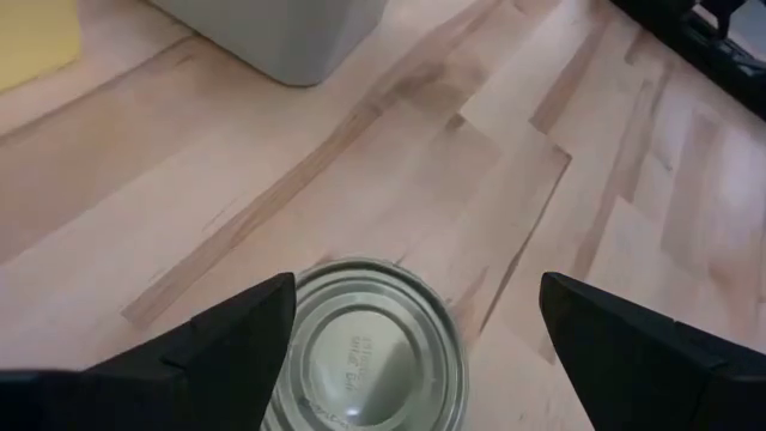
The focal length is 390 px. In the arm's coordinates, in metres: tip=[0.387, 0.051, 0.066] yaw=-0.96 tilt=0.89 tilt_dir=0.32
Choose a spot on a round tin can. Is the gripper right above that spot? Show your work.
Round tin can: pixel (374, 376)
Where the gripper would land: (349, 340)
Error right in the picture ≈ 0.013 m
Error up in the picture ≈ -0.015 m
Picture right, in the arm's axes = (cos(yaw), sin(yaw)) = (cos(-0.96), sin(-0.96)) = (0.574, -0.819)
Picture up, in the arm's axes = (-sin(yaw), cos(yaw)) = (0.819, 0.574)
Move = error right * picture right + error up * picture up = 0.013 * (0.574, -0.819) + (-0.015) * (0.819, 0.574) = (-0.005, -0.019) m
New position = tip + move = (0.387, 0.051) + (-0.005, -0.019) = (0.382, 0.032) m
Distance to move = sqrt((-0.005)^2 + (-0.019)^2) = 0.01965 m
Lined up (within 0.02 m)? 0.01965 < 0.02, so yes
